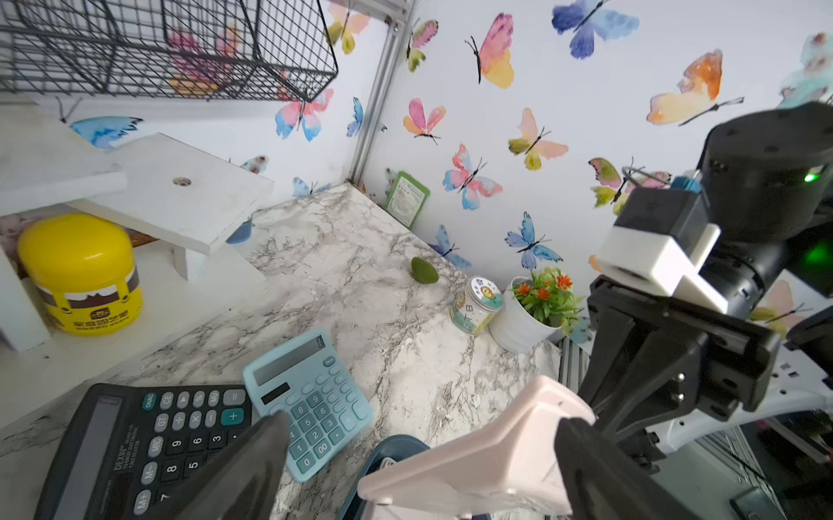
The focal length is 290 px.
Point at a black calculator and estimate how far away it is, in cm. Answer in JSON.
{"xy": [143, 437], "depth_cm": 28.5}
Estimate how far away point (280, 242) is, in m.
0.563
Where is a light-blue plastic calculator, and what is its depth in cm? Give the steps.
Position in the image: (299, 380)
Edges: (275, 347), (337, 452)
Apparent span = √((337 − 275)² + (452 − 347)²) = 122 px
True span ≈ 14.6 cm
Depth = focal length × true span ÷ apparent span = 290 × 14.6 ÷ 122 = 34.7 cm
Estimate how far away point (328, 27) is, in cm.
53.8
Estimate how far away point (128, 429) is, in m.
0.283
